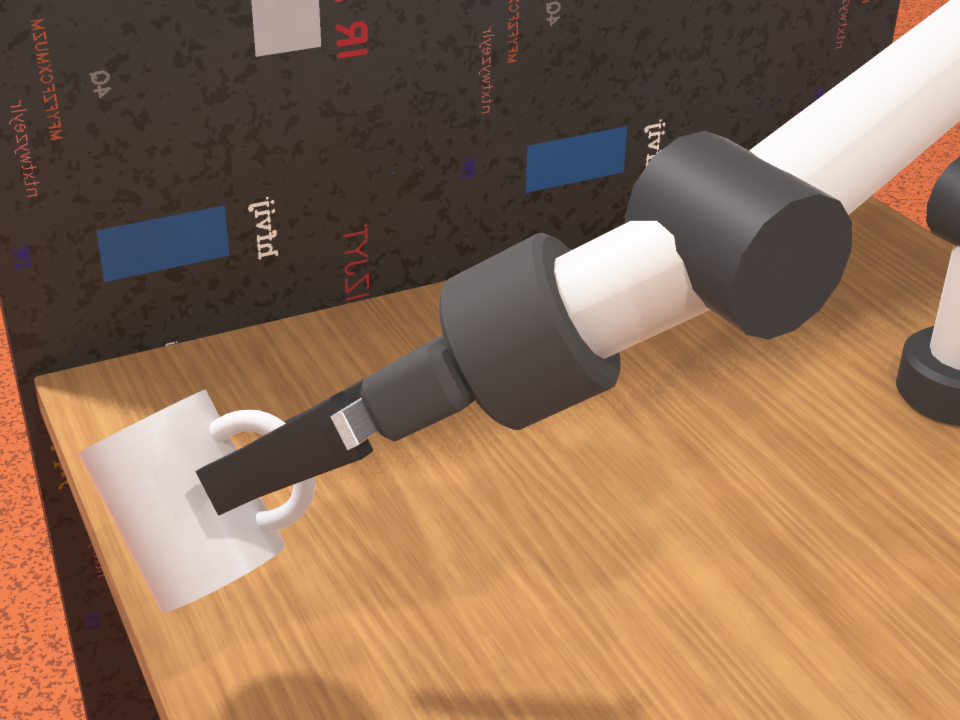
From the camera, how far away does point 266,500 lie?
0.822 meters

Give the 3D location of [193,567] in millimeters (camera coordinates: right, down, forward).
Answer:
(-128, 93, 608)

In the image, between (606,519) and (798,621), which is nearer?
(798,621)

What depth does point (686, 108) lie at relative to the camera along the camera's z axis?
106.8cm

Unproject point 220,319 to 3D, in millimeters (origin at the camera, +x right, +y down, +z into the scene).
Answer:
(-186, -29, 972)

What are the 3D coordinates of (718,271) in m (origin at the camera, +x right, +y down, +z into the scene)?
(0.089, -0.033, 0.506)

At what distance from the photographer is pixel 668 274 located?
527 mm

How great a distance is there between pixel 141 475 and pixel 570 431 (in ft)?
1.146

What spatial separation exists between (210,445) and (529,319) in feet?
0.575

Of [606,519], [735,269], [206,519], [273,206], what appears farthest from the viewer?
[273,206]

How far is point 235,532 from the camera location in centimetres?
61.5

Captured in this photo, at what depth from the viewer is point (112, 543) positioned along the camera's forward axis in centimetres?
78.7

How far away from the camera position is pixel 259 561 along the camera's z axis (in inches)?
24.35

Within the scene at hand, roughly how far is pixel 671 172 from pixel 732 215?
0.125 ft

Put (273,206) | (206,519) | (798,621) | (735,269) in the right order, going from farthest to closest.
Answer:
(273,206), (798,621), (206,519), (735,269)

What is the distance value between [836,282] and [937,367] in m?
0.394

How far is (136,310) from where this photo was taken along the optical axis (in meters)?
0.938

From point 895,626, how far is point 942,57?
315 millimetres

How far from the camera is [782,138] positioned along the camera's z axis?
0.547 m

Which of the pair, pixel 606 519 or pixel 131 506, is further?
pixel 606 519

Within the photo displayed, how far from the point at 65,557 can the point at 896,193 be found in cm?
229.2

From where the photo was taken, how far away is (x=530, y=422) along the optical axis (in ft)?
1.860
